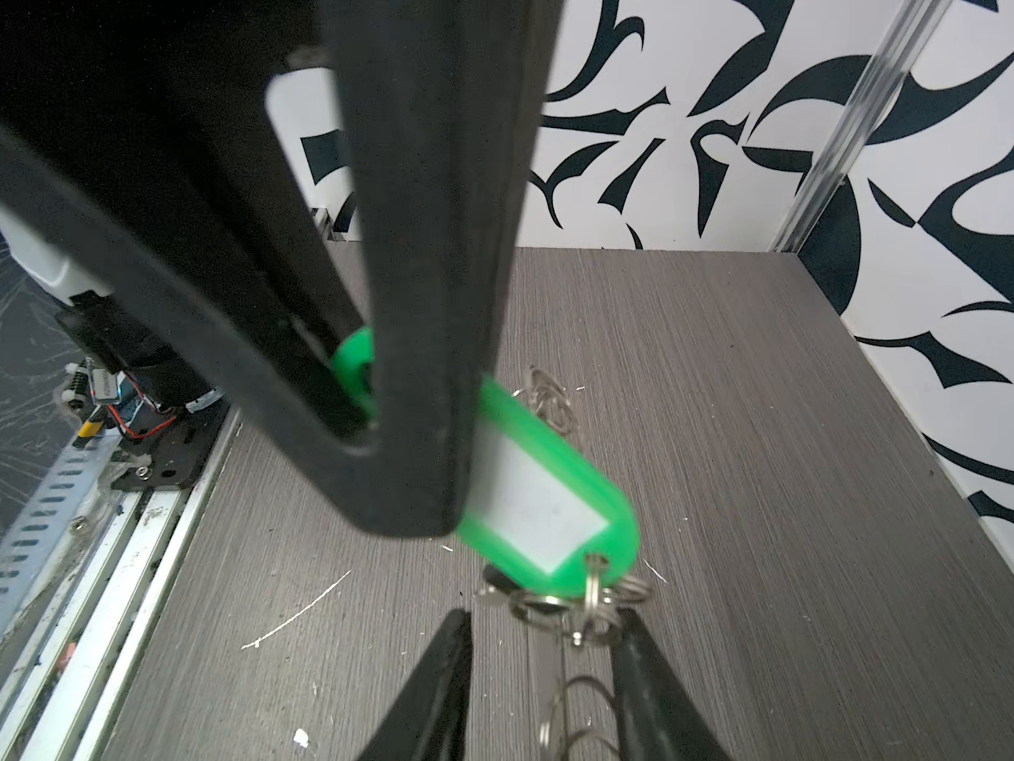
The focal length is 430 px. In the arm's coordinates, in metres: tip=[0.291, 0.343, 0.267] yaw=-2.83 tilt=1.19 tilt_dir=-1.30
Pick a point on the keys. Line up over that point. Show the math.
Keys: at (556, 520)
Spot straight below the gripper: (539, 628)
Error right in the image: about -0.002 m
Error up in the image: about 0.002 m
Image right, in the arm's axes = (cos(yaw), sin(yaw)) = (cos(-2.83), sin(-2.83)) = (-0.952, -0.307)
Image up, in the arm's axes = (-sin(yaw), cos(yaw)) = (0.307, -0.952)
Move = error right * image right + error up * image up = -0.002 * (-0.952, -0.307) + 0.002 * (0.307, -0.952) = (0.003, -0.001) m
Goal = tip + move = (0.291, 0.343) + (0.003, -0.001) = (0.294, 0.342) m
Length of the move = sqrt(0.003^2 + (-0.001)^2) = 0.003 m
Lined up before the move (within 0.02 m)? 0.003 < 0.02, so yes
